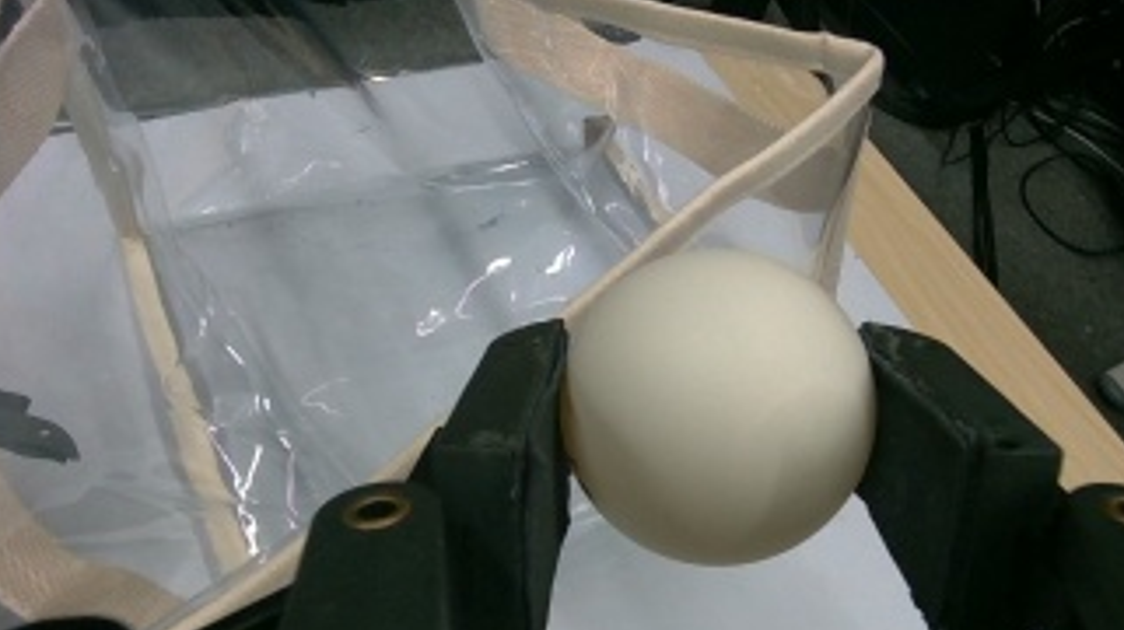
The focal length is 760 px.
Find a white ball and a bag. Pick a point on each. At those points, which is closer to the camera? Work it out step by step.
White ball: pixel (719, 400), depth ≈ 8.1 cm
Bag: pixel (225, 271), depth ≈ 34.0 cm
Comparison: 8.1 < 34.0
Answer: white ball
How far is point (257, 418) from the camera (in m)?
0.307
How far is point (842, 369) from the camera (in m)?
0.087
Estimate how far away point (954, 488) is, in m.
0.072
